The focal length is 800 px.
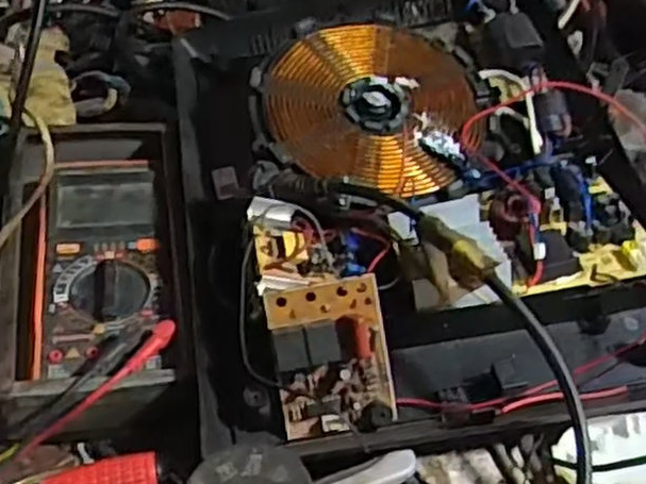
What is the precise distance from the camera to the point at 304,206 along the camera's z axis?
1.519 feet

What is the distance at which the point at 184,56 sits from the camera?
23.88 inches

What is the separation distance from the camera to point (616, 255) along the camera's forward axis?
45.0cm

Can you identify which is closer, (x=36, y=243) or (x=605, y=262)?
(x=605, y=262)

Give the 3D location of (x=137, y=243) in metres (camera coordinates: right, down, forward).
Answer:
(-0.115, 0.001, 0.504)

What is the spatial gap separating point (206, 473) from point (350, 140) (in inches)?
9.26

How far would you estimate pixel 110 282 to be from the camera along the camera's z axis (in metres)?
0.479

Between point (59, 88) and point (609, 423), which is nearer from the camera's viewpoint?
point (609, 423)

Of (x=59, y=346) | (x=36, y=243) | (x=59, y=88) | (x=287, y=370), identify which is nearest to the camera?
(x=287, y=370)

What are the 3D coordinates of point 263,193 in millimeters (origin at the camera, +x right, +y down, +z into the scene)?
(-34, -28, 454)

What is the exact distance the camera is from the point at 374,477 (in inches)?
15.14

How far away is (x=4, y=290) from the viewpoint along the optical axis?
1.478 ft

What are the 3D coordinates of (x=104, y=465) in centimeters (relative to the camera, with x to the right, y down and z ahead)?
(-10.3, 10.6, 38.8)

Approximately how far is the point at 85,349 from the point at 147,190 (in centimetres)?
12.8

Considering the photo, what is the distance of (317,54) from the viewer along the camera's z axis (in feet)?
1.788

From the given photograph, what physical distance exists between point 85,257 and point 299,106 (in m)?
0.163

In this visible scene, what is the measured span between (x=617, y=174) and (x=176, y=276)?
28.0cm

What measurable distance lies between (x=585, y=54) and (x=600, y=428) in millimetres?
411

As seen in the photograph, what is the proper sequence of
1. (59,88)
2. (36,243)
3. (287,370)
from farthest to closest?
1. (59,88)
2. (36,243)
3. (287,370)

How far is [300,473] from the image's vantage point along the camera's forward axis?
1.195 ft

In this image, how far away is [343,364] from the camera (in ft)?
1.351

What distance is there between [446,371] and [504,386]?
0.114ft

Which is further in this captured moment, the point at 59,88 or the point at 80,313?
the point at 59,88
